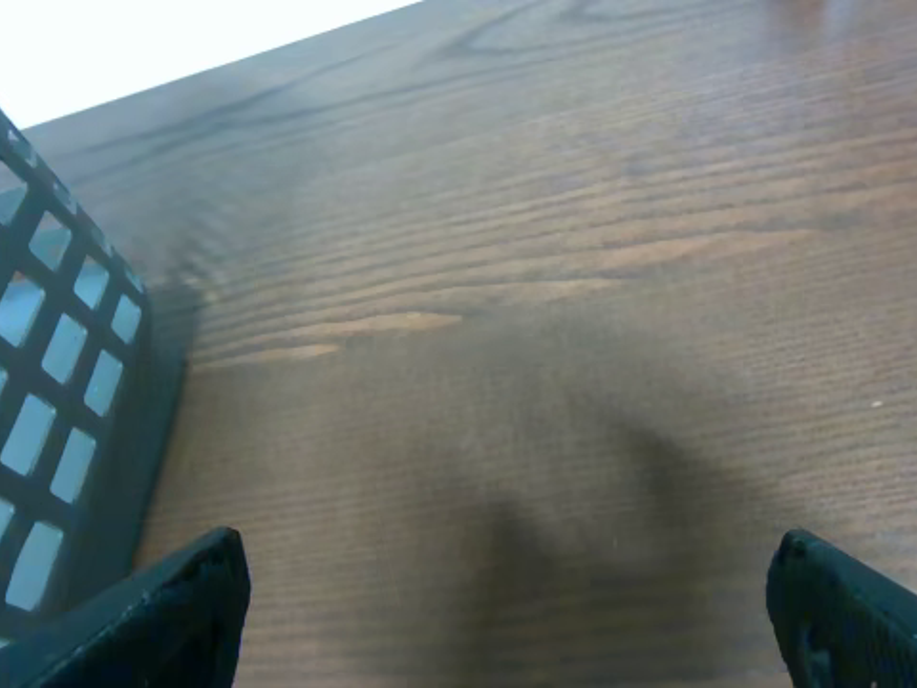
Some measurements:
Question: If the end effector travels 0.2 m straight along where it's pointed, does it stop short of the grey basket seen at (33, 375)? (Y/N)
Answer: N.

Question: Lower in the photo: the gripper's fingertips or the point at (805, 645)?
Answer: The point at (805, 645).

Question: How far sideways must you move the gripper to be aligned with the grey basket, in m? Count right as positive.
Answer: -0.157

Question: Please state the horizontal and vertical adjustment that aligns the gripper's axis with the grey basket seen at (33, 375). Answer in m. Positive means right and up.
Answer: (-0.157, -0.028)

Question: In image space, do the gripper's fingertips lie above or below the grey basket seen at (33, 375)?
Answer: Below.

